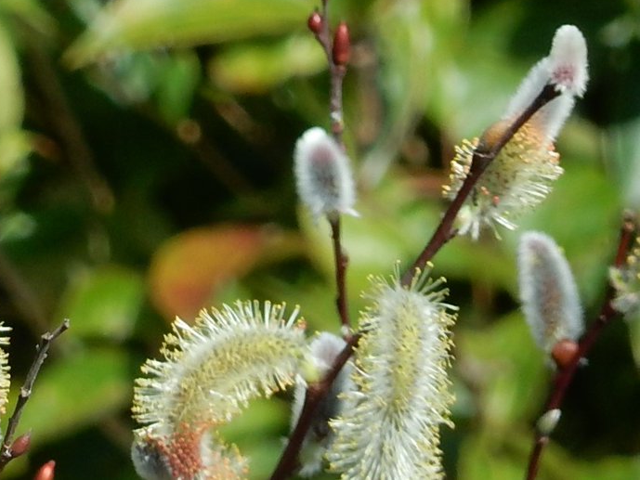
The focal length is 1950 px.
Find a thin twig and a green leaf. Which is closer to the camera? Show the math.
Thin twig: pixel (472, 180), depth ≈ 28.8 cm
Green leaf: pixel (192, 11), depth ≈ 51.4 cm
Depths: 28.8 < 51.4
Answer: thin twig
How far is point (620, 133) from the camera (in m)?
0.526
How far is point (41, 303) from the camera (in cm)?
57.0
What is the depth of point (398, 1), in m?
0.543
